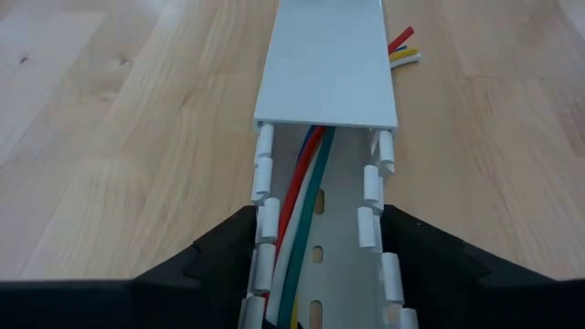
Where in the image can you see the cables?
(306, 183)

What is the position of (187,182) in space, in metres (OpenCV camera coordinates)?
(-0.053, 0.007, 0.147)

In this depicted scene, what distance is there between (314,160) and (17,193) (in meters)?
0.15

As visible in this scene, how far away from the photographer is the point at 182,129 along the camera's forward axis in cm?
16.5

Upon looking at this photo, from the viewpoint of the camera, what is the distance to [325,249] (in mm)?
123

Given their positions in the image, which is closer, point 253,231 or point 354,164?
point 253,231

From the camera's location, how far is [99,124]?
0.17m

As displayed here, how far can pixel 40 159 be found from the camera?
156 mm

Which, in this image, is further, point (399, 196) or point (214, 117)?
point (214, 117)

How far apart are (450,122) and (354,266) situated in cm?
10.0

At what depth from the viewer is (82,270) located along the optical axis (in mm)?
125

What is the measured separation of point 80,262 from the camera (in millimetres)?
127

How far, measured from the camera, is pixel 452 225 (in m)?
0.13

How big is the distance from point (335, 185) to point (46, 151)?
0.512 ft

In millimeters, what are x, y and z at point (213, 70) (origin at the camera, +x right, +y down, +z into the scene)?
(-52, -62, 190)

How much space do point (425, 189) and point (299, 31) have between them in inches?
3.66

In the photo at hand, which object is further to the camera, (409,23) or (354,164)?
(409,23)

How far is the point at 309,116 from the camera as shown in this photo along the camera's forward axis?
102 millimetres
